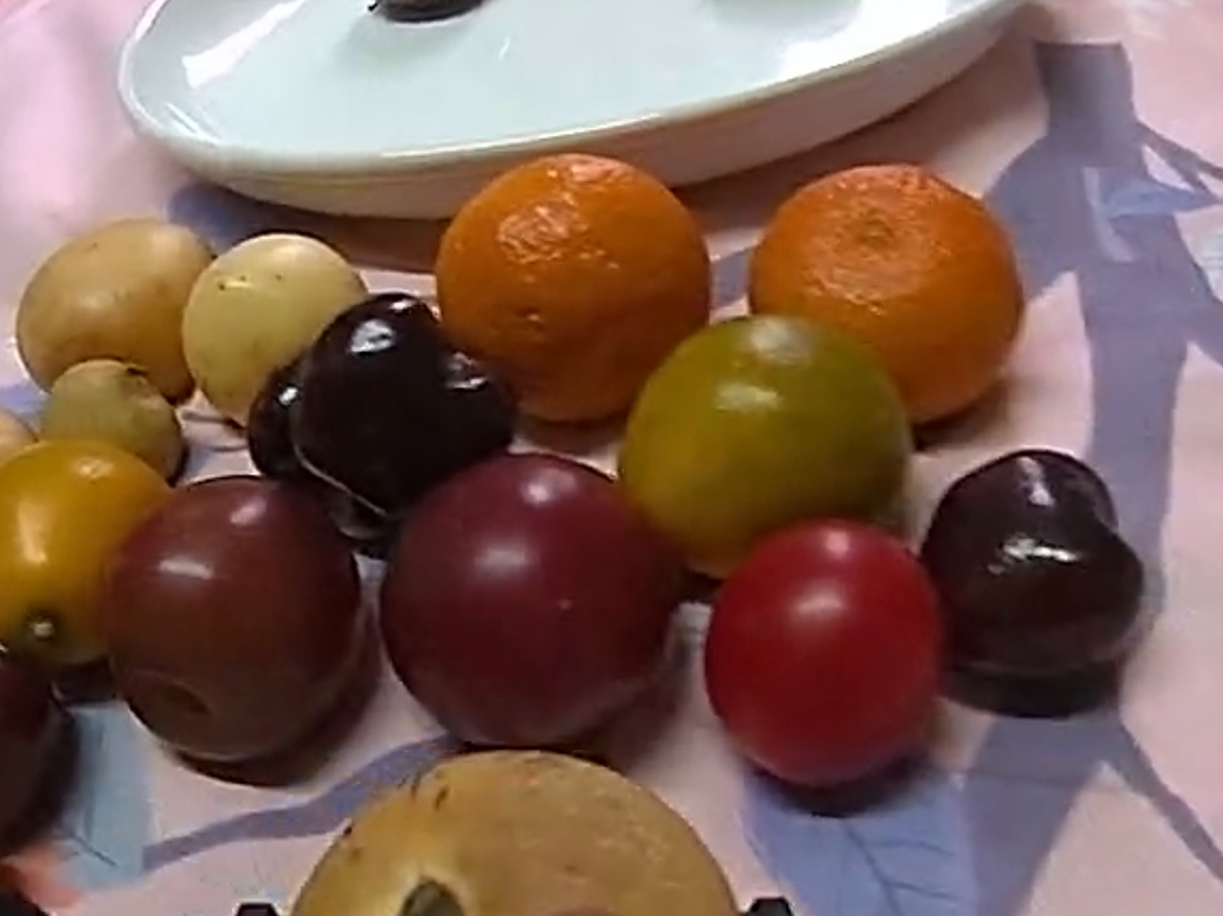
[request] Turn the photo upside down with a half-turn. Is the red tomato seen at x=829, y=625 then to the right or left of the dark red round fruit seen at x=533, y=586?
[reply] left
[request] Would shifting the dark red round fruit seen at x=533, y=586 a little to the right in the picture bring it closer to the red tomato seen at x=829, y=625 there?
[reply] yes
